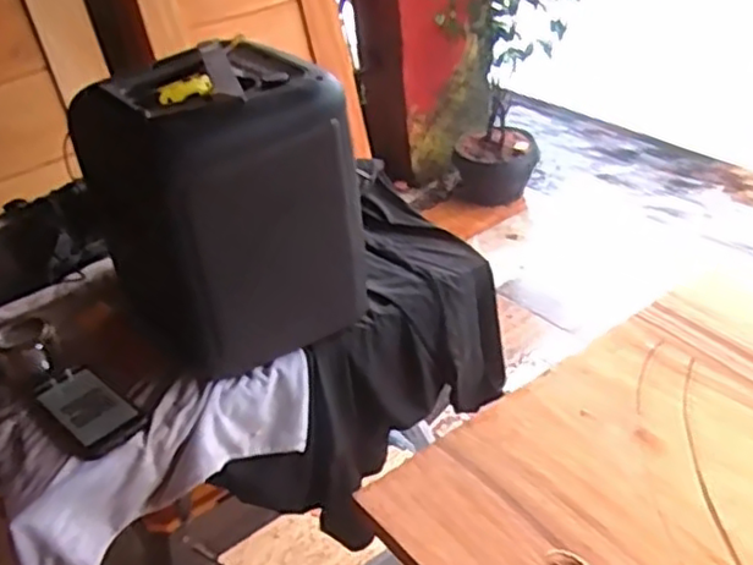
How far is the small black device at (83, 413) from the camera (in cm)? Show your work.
Opposite edges: (64, 371), (119, 445)
Real size ~ 10.9 cm
Size in pixels = sqrt((119 - 64)**2 + (445 - 371)**2) = 92 px
Focal length ~ 770 px
Depth = focal length * real size / size in pixels = 770 * 10.9 / 92 = 91.2 cm
